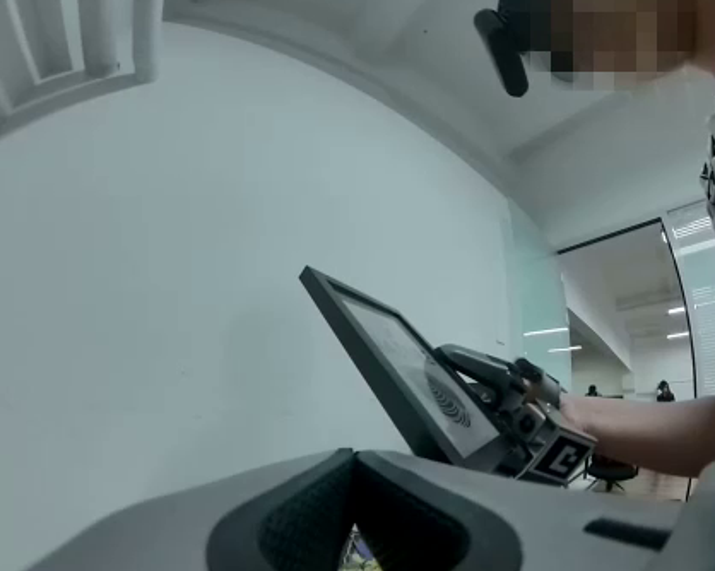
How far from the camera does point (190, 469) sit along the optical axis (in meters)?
0.47

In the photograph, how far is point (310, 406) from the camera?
676 millimetres

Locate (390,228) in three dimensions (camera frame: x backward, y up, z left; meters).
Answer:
(-1.045, 0.233, -0.133)

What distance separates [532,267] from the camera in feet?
5.36

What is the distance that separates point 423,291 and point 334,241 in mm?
415

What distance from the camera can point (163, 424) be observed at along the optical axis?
474 mm

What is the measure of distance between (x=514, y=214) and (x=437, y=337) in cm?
124.8

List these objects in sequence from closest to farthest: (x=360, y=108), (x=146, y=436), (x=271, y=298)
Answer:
1. (x=146, y=436)
2. (x=271, y=298)
3. (x=360, y=108)

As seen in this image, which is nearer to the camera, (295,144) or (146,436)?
(146,436)

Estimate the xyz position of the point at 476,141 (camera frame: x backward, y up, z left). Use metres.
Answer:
(-2.135, 1.331, -1.055)

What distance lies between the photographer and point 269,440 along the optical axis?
58.8 cm

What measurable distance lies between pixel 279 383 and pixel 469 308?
0.93m

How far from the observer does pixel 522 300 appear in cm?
144.2

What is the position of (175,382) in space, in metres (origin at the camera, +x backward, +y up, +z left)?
(-0.524, -0.223, 0.449)

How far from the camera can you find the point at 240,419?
1.875 ft

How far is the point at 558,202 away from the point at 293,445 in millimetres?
2794

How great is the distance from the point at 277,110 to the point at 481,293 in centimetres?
124.2

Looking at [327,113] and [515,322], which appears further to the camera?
[515,322]

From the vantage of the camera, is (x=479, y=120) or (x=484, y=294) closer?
(x=484, y=294)

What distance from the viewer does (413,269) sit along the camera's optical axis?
104.6 centimetres

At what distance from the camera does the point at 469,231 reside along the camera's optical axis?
1366mm

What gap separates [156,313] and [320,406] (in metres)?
0.51

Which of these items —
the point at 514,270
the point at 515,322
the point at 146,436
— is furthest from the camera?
the point at 514,270
